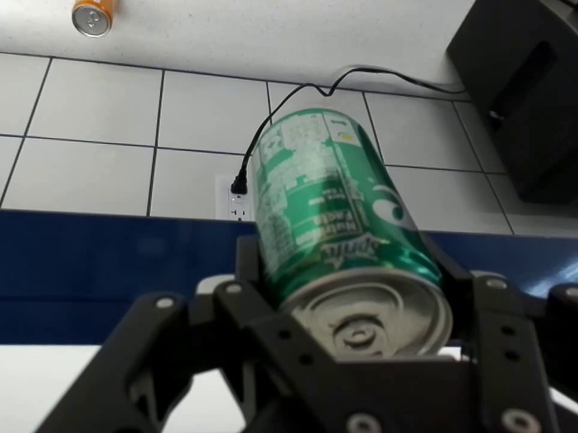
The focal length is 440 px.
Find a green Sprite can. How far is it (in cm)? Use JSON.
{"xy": [353, 275], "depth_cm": 12.3}
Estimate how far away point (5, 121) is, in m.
0.704
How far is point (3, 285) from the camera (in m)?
0.210
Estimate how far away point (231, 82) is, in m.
0.856
